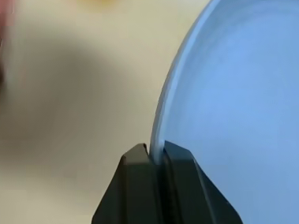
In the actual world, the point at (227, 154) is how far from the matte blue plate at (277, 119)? Straight line: 3.3 cm.
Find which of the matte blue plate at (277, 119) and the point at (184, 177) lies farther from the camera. It's the matte blue plate at (277, 119).
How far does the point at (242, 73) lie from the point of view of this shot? The depth is 13.5 cm.
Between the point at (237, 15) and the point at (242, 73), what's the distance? About 2.4 cm.
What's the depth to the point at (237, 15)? Looks like 13.0 cm.
